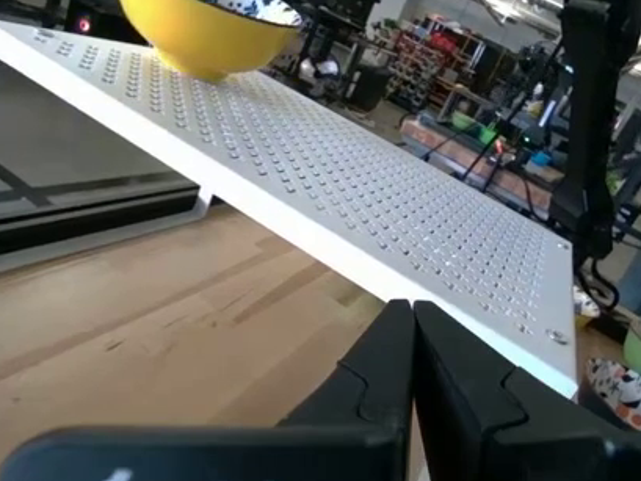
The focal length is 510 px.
depth from camera for the spot at (132, 284)
Reply in plain English.
Answer:
From the viewpoint of this photo, the spot at (132, 284) is 15.5 inches away.
What's the camera's distance to the spot at (475, 33)? Reply in plain English.
Answer:
From the viewpoint of this photo, the spot at (475, 33) is 153.4 inches away.
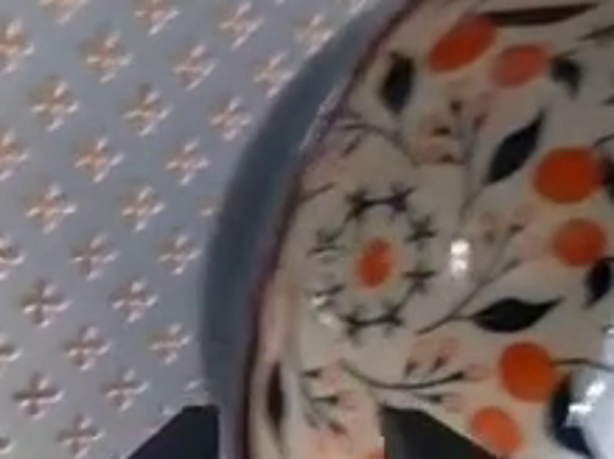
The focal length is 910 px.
depth from camera for the spot at (40, 202)
Reply in plain English.
Answer:
From the viewpoint of this photo, the spot at (40, 202) is 5.6 inches away.
What's the camera's distance to the spot at (127, 96)? Reply in plain English.
Answer:
From the viewpoint of this photo, the spot at (127, 96) is 5.8 inches away.
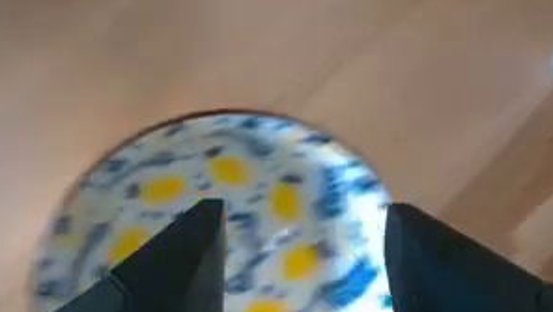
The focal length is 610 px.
depth from camera for the spot at (124, 202)
Reply in plain English.
Answer:
From the viewpoint of this photo, the spot at (124, 202) is 8.7 inches away.
What's the camera's distance to the spot at (408, 169)? Reply in plain English.
Answer:
From the viewpoint of this photo, the spot at (408, 169) is 10.2 inches away.
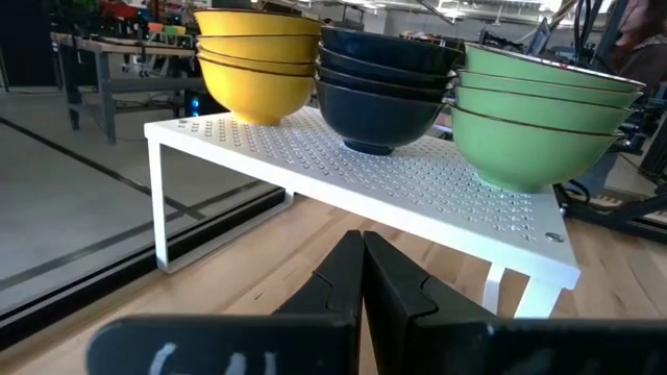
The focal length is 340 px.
depth from camera for the spot at (291, 283)
Reply in plain English.
Answer:
From the viewpoint of this photo, the spot at (291, 283) is 13.9 inches away.
What's the camera's distance to the spot at (346, 136)? Reply in plain English.
Answer:
From the viewpoint of this photo, the spot at (346, 136) is 11.8 inches away.
